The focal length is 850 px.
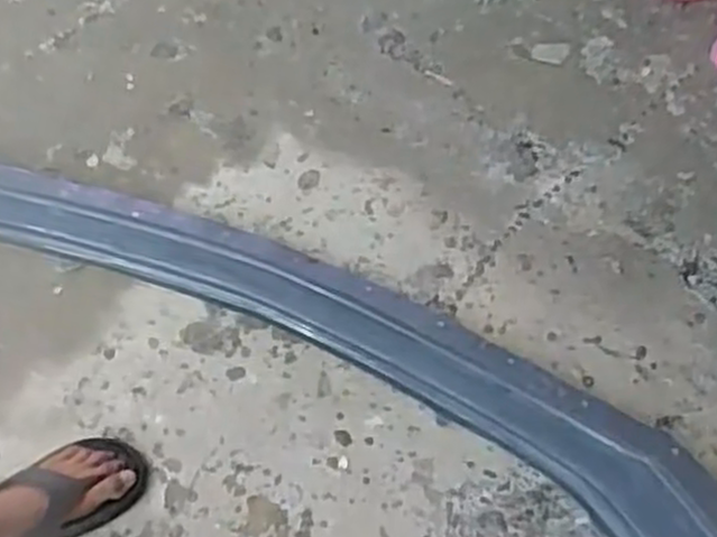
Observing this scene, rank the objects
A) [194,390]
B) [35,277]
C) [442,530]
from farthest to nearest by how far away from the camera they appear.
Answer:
[35,277] → [194,390] → [442,530]

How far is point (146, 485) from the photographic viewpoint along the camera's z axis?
1.123m

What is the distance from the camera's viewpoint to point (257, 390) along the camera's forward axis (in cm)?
118.8

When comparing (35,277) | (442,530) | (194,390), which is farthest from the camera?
(35,277)

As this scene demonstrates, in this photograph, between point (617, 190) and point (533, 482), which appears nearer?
point (533, 482)

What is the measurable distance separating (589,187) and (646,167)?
9.9 cm

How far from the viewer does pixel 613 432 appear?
3.494 ft

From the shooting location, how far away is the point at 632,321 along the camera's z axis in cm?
118.9

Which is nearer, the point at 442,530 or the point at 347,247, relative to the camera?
the point at 442,530

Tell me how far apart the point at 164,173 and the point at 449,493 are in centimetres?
68.0

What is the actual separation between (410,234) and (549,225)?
207 mm

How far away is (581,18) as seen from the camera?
145.5 centimetres

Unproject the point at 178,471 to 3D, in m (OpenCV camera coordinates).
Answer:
(-0.238, 0.270, 1.135)

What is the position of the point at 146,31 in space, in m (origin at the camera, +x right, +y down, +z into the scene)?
(-0.392, -0.437, 1.578)

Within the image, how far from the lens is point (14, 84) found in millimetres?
1559

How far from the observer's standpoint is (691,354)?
3.822ft

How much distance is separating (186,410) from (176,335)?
4.55 inches

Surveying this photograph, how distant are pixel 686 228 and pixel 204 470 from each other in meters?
0.766

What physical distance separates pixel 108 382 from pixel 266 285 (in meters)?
0.262

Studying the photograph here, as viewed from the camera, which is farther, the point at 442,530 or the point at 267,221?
the point at 267,221

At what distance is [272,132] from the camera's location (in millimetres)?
1412

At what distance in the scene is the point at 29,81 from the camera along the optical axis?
1558mm

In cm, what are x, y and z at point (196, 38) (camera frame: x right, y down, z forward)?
(-29.4, -41.9, 155.5)
